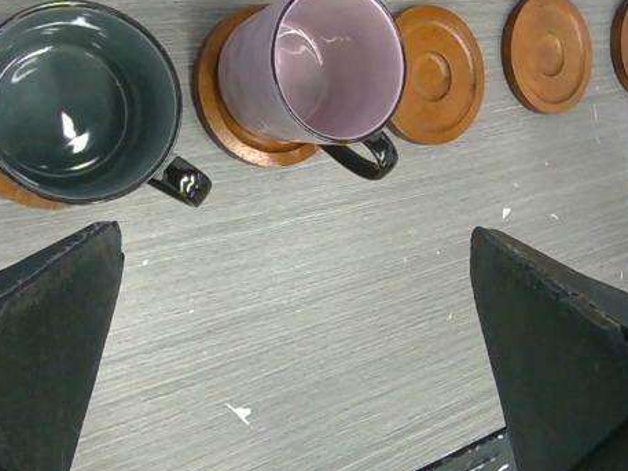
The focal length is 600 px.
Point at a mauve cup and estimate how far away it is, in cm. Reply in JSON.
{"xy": [326, 63], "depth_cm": 40.0}
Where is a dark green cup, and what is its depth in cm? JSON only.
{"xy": [76, 100], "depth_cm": 33.4}
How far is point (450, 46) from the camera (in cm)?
47.4
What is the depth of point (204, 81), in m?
0.373
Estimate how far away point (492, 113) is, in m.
0.512
